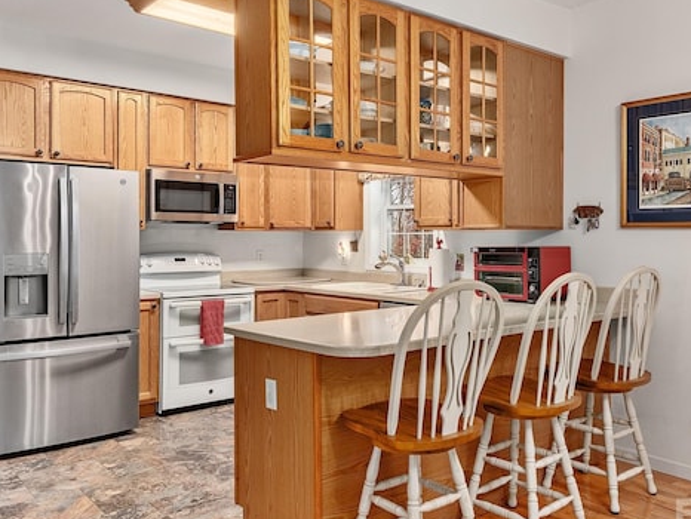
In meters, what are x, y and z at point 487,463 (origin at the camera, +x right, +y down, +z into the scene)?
(0.62, 0.89, 2.88)

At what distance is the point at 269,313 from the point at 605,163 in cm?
270

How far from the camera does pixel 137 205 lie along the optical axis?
13.5 ft

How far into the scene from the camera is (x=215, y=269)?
5.12m

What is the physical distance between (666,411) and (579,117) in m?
1.66

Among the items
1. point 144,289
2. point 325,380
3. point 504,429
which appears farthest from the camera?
point 144,289

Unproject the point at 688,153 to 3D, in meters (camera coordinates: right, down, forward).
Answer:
(1.70, -0.53, 3.19)

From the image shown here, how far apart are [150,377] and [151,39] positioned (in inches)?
88.8

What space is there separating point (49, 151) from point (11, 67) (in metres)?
0.55

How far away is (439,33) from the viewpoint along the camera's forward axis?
3.11 metres

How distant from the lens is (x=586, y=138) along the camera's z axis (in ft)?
12.1

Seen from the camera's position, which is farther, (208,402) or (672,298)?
(208,402)

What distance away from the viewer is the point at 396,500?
258 cm

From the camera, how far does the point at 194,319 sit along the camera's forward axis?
461cm

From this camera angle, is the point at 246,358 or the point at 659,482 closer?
the point at 246,358

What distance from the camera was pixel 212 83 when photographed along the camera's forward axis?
486cm

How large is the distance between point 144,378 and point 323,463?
2497 millimetres

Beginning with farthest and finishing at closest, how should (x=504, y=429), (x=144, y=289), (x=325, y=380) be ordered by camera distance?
(x=144, y=289) → (x=504, y=429) → (x=325, y=380)

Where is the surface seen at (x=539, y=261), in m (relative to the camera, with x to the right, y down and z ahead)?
(1.04, 0.01, 3.50)

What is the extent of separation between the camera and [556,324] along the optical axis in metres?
2.52

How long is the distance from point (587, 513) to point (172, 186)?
336 centimetres

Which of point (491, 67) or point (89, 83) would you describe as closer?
point (491, 67)

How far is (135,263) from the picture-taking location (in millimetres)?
4126
